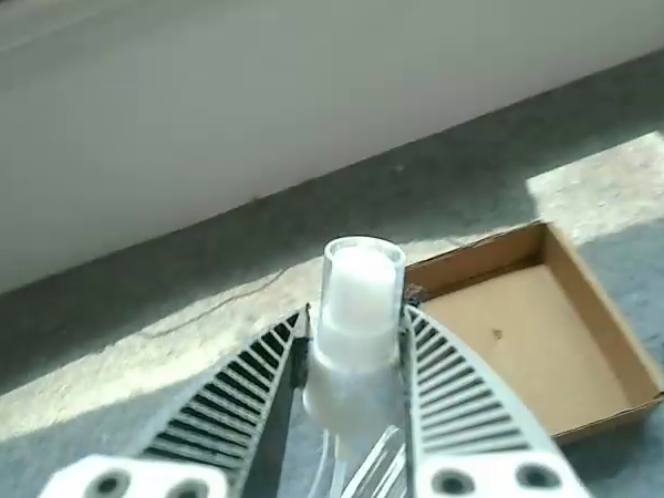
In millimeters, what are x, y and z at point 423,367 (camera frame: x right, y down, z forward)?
(20, 25, 107)

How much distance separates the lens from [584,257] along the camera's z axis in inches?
16.59

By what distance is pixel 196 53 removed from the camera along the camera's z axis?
425 mm

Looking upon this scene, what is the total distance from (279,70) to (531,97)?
28.5cm

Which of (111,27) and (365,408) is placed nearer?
(365,408)

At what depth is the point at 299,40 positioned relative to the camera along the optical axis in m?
0.439

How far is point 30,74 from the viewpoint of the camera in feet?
1.319

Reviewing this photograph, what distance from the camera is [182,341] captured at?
46.5 cm

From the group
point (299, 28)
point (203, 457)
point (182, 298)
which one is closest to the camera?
point (203, 457)

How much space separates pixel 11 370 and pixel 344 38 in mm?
449

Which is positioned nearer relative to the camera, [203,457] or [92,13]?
[203,457]

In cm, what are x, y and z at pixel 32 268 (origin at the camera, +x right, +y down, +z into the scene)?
(-32.5, 2.1, 54.5)

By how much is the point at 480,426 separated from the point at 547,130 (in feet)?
1.632

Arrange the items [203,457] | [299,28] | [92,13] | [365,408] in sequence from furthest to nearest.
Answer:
[299,28] → [92,13] → [365,408] → [203,457]

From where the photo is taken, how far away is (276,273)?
48.8cm

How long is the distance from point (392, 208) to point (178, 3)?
26.1 cm

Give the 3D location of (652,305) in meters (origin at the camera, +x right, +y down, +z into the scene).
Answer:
(0.245, 0.044, 0.384)

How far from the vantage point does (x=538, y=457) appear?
7.8cm

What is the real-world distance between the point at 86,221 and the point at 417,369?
0.500 meters

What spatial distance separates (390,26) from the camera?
45.1cm

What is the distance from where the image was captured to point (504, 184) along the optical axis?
489mm

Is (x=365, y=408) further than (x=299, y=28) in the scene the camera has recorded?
No

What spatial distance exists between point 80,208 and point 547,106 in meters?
0.500
